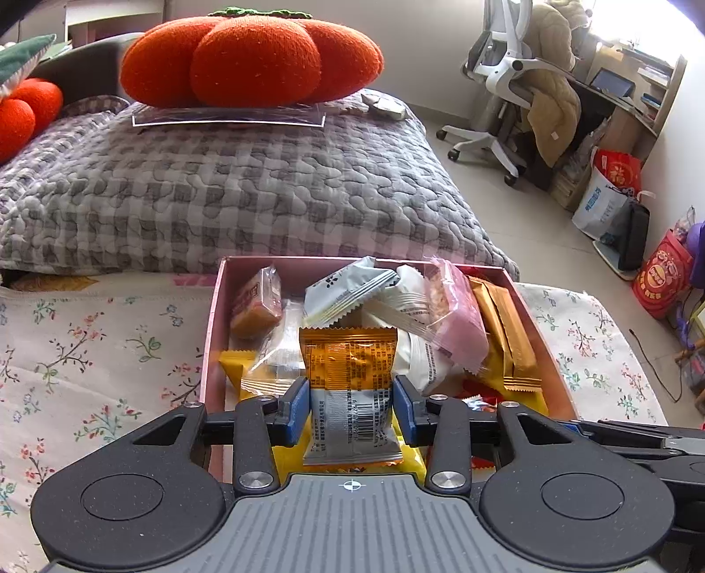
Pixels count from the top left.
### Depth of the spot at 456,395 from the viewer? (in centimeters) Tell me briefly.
The distance from the camera to the spot at 456,395 is 20.5 centimeters.

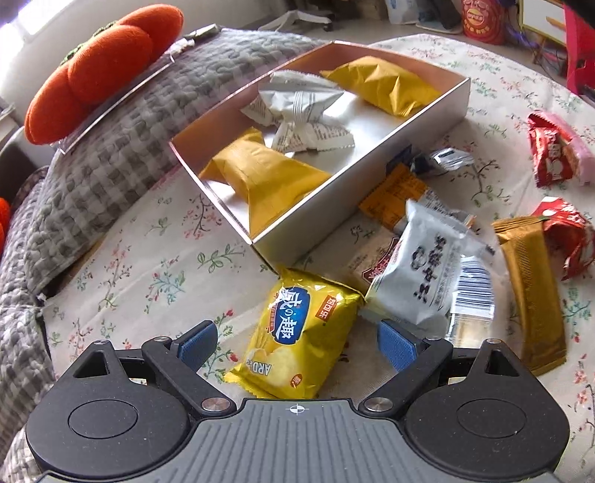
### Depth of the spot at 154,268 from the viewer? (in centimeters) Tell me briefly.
The distance from the camera to the spot at 154,268 is 23.5 centimeters.

